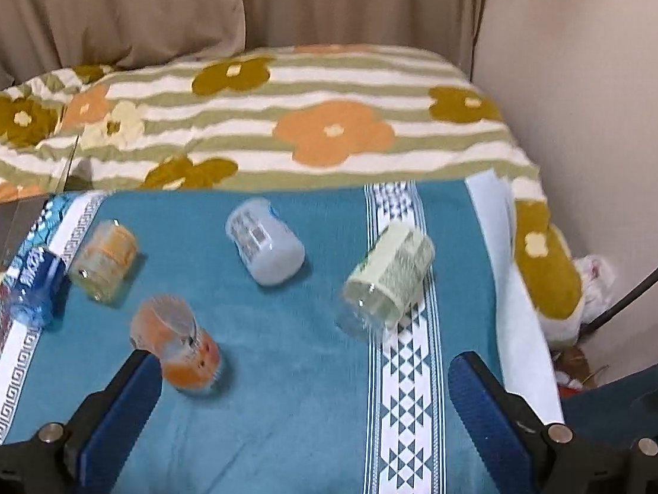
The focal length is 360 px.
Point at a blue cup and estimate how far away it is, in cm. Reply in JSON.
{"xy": [34, 293], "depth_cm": 34.4}
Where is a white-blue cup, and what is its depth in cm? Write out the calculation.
Position in the image: (265, 242)
Endpoints: (235, 208), (292, 278)
Size in pixels = sqrt((292 - 235)^2 + (278 - 208)^2) = 90 px
Physical size ≈ 9.6 cm
Distance from the camera = focal length * physical size / size in pixels = 360 * 9.6 / 90 = 38.4 cm
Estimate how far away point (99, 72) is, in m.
1.305
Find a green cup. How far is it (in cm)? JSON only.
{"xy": [387, 281], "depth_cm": 31.4}
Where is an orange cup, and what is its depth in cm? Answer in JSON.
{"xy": [179, 346], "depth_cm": 27.3}
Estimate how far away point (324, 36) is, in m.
1.293
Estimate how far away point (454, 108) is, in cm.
89.5
